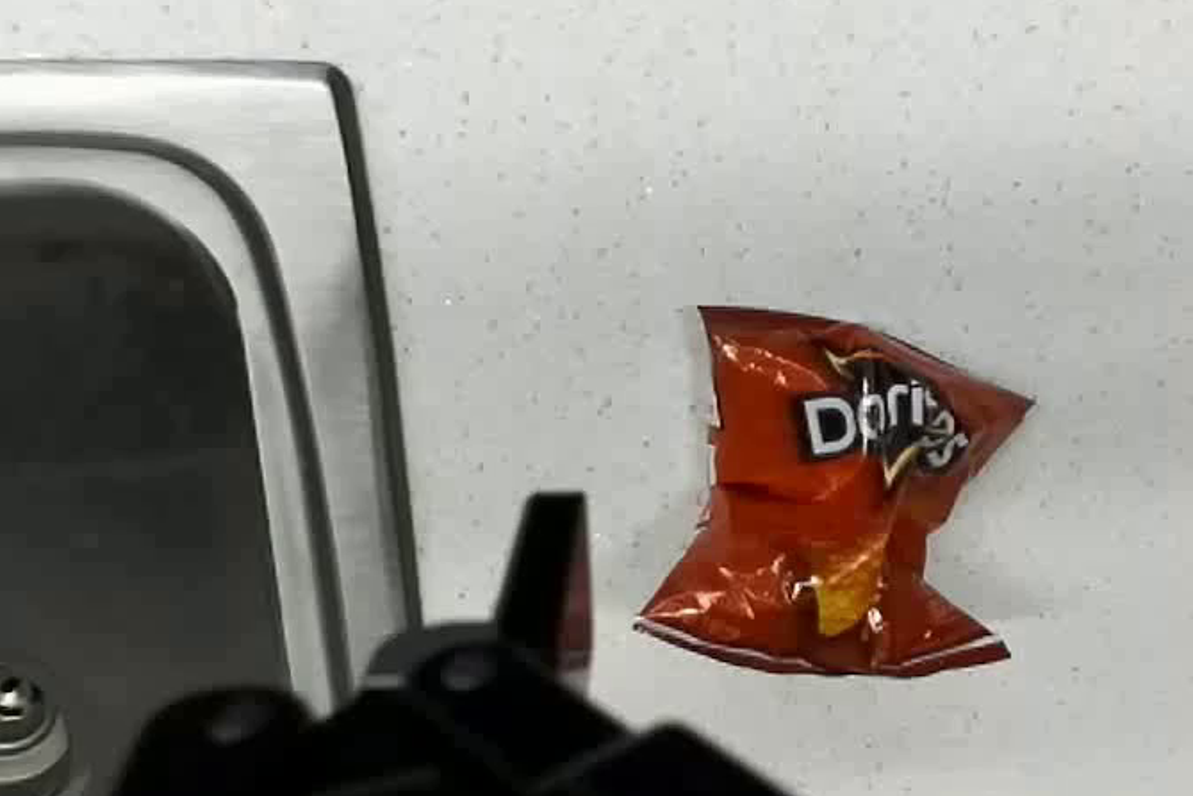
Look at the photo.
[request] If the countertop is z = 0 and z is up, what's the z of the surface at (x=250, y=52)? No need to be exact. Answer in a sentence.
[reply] It's 0mm up.
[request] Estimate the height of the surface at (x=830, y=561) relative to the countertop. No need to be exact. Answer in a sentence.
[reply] Its height is 72mm.
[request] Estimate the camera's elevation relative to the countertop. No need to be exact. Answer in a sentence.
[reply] The camera is at 441mm.
